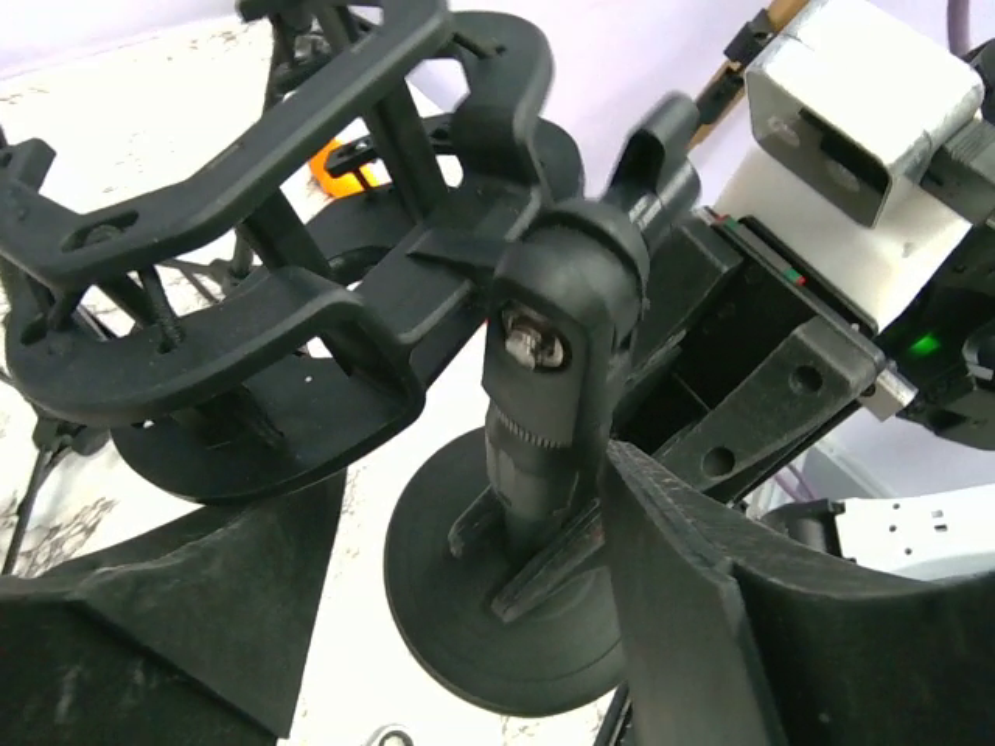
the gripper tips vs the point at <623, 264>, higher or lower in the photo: Lower
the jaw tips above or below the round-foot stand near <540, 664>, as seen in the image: Above
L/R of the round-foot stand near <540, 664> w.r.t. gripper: Right
